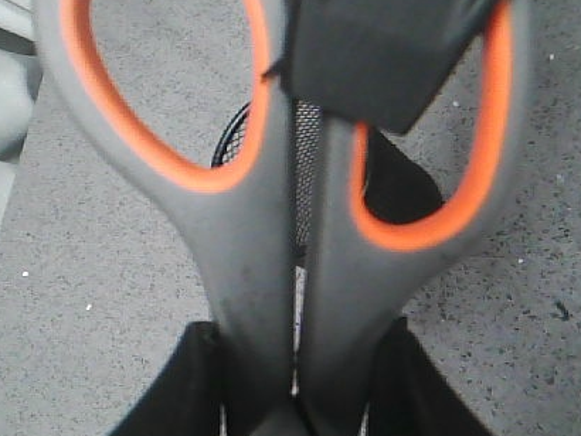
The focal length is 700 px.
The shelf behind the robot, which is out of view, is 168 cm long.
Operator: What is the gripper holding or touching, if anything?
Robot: It seems to be holding a pair of scissors with grey and orange handles.
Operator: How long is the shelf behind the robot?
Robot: The shelf is 168 cm long.
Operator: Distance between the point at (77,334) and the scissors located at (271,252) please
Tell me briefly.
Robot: The distance of the point at (77,334) from the scissors located at (271,252) is about 40.8 centimetres.
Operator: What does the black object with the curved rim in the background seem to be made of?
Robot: Mesh, probably metal
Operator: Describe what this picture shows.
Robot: A close-up of grey and orange scissor handles in front of a black mesh object on a grey speckled surface.
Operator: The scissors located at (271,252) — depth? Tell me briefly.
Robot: Seen from the camera, the scissors located at (271,252) lies at a depth of 10.7 centimetres.
